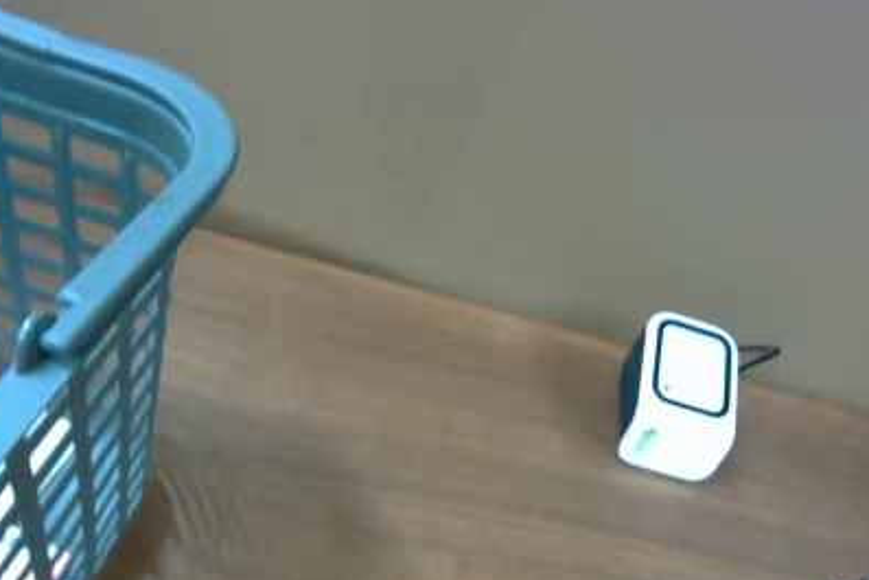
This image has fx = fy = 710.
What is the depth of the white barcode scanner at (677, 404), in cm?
62.7
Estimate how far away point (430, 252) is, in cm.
69.2
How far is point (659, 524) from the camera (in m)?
0.59
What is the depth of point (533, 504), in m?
0.57
